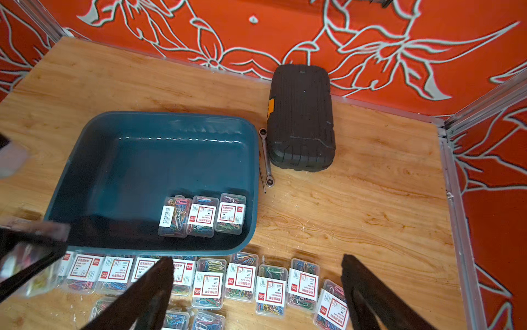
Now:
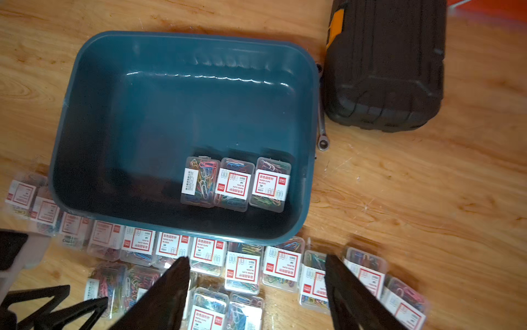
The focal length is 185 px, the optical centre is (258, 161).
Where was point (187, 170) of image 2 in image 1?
[165, 207]
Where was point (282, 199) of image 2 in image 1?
[240, 223]
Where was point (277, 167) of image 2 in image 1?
[236, 200]
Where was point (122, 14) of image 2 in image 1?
[122, 96]
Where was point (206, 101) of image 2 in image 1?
[183, 155]
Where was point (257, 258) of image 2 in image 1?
[220, 275]
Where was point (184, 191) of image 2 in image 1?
[161, 225]
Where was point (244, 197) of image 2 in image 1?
[211, 225]
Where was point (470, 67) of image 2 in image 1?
[357, 130]
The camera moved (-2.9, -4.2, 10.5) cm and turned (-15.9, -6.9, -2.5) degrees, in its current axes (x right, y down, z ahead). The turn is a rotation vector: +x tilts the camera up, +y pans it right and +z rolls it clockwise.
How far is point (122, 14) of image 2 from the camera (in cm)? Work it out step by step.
Same point in image 1: (122, 96)
Lens distortion: small, but non-square pixels can throw off triangulation
Depth ≈ 36.2 cm
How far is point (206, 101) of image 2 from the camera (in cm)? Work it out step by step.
Same point in image 1: (183, 155)
Lens distortion: small
Corrected for the turn = (183, 155) rotated by (15.9, 6.9, 2.5) degrees = (206, 100)
Disparity in y = 100 - 101 = -1 px, too small to triangulate
Depth ≈ 32.2 cm
